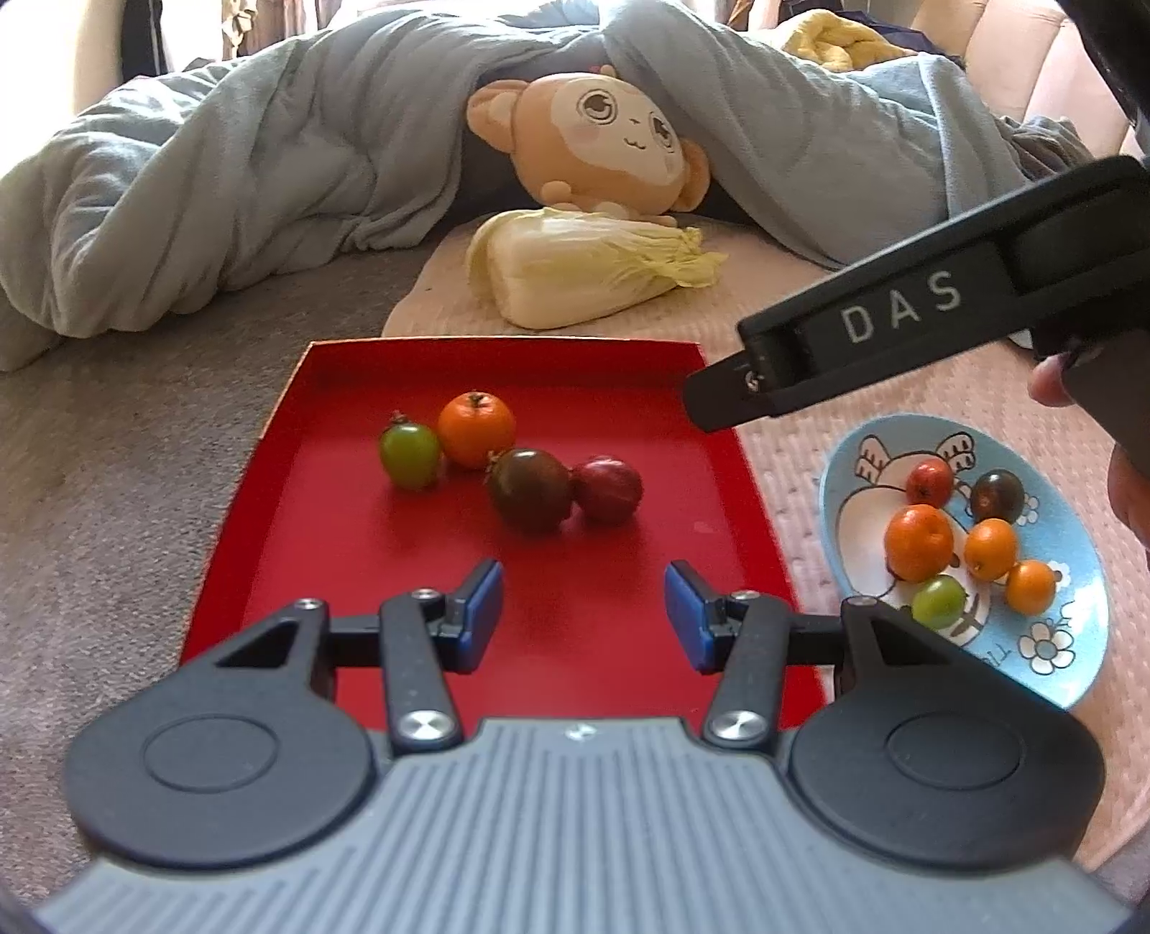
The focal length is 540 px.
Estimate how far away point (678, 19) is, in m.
0.423
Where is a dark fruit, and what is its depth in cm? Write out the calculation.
Position in the image: (529, 484)
Edges: (489, 491), (573, 491)
Size in the image = 573 - 489 = 84 px
Actual size ≈ 3.7 cm
Depth = focal length * actual size / size in the image = 540 * 3.7 / 84 = 23.8 cm
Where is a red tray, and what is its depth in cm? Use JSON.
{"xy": [317, 520], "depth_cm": 24.1}
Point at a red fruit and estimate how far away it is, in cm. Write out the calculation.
Position in the image: (609, 488)
Edges: (604, 455), (612, 524)
Size in the image = sqrt((612 - 604)^2 + (524 - 455)^2) = 69 px
Actual size ≈ 3.2 cm
Depth = focal length * actual size / size in the image = 540 * 3.2 / 69 = 25.0 cm
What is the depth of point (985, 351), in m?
0.387
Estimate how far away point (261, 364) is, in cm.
34.3
